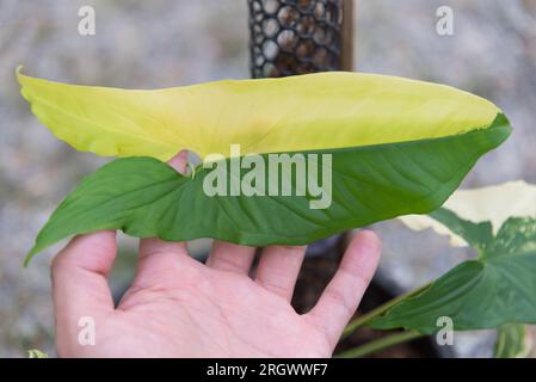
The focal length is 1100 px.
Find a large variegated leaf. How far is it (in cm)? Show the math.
Location: (263, 119)
Edge pixels: (44, 123), (510, 130)
Apparent span = sqrt((510 - 44)^2 + (130 - 123)^2) = 466 px
Physical span: about 18.5 cm
Distance from the camera = focal length * physical span / apparent span = 1100 * 18.5 / 466 = 43.7 cm
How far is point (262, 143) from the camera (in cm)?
44.5
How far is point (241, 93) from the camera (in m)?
0.452
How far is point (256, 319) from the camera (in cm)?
44.2
